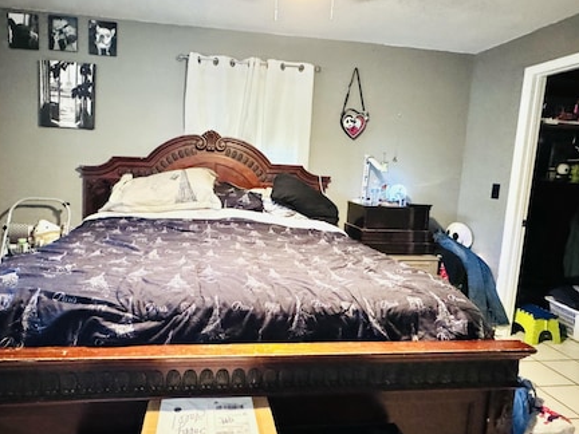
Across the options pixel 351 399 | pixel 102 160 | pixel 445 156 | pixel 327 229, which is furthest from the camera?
pixel 445 156

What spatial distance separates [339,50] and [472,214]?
1857mm

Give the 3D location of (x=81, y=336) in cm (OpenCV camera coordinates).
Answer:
(-63, 36, 120)

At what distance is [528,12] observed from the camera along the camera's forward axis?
9.26 ft

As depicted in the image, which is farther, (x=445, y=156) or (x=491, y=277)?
(x=445, y=156)

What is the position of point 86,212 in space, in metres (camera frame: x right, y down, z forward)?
(-1.65, -0.04, 3.22)

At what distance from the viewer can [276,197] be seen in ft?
10.2

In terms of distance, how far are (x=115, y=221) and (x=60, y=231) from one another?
2.95 feet

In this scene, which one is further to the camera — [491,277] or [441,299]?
[491,277]

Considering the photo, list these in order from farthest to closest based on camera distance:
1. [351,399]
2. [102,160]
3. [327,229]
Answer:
[102,160] > [327,229] > [351,399]

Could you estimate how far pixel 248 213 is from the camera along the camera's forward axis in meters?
2.88

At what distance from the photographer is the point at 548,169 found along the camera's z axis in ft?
12.4

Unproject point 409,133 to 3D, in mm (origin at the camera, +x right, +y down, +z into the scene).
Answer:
(1061, -753, 3810)

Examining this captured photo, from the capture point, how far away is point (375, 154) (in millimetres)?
3768

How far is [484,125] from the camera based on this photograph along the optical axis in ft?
12.1

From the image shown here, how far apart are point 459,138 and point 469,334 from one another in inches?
112

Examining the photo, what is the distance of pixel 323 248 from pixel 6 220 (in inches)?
105

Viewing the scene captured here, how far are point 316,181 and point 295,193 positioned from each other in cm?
51

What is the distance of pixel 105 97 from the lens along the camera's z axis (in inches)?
125

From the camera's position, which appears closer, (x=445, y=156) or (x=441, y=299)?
(x=441, y=299)

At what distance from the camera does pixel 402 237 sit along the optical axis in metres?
3.40

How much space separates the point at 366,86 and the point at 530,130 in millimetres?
1287

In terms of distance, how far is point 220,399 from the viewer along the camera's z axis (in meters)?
1.24
